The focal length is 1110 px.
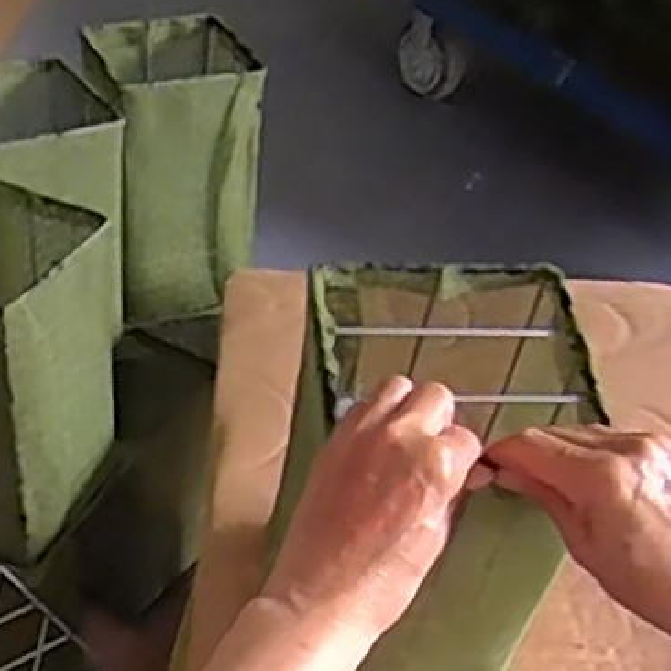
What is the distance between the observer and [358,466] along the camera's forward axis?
0.473 metres

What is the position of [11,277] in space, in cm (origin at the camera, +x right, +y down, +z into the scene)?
(-25.6, -4.6, 87.1)

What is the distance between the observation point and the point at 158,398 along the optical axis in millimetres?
1048

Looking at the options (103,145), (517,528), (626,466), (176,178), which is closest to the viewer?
(626,466)

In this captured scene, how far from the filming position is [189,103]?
3.272 feet

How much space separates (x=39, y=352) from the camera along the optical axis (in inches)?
29.70

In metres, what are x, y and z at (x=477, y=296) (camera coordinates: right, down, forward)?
(0.078, -0.021, 0.625)

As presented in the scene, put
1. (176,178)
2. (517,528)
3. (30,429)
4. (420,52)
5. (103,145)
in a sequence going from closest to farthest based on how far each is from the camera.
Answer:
(517,528) < (30,429) < (103,145) < (176,178) < (420,52)

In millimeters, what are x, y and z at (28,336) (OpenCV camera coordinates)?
(-205, 0, 732)

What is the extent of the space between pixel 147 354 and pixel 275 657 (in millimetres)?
668

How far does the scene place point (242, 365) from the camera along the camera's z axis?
0.941 meters

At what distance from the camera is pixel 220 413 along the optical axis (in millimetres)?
887

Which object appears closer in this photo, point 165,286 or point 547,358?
point 547,358

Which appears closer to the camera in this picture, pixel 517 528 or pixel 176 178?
pixel 517 528

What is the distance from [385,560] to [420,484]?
0.112ft

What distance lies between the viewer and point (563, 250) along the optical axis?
1.920m

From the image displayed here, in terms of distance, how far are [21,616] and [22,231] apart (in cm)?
29.5

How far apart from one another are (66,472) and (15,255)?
17.3 cm

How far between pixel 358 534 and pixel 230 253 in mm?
690

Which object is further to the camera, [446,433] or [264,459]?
[264,459]

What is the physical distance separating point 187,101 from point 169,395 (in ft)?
0.884

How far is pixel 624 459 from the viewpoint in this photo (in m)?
0.484

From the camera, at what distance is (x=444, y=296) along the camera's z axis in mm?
624
